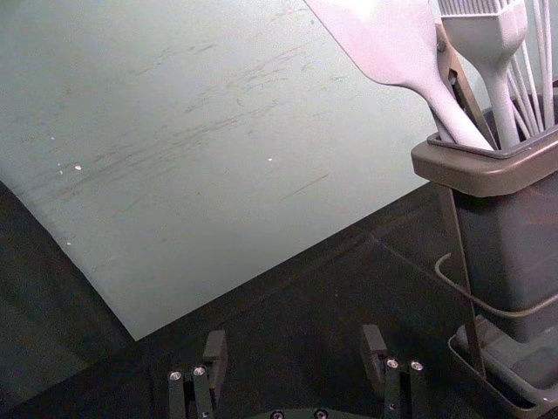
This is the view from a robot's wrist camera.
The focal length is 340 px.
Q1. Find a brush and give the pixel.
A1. (488,40)

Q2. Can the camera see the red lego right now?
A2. No.

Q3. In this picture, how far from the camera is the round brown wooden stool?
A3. I don't see the round brown wooden stool anywhere in the frame.

